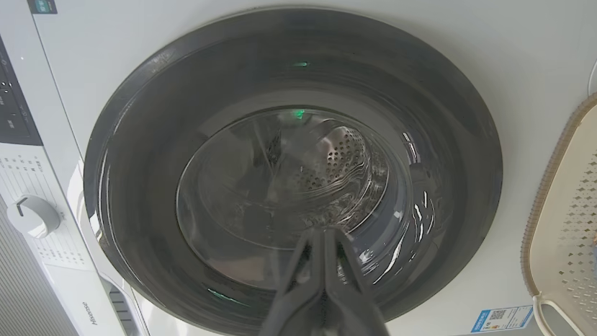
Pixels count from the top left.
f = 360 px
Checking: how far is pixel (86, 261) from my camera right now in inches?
18.5 inches
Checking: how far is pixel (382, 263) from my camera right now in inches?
19.3 inches
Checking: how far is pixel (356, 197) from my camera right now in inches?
19.5 inches
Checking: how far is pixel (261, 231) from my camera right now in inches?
19.7 inches
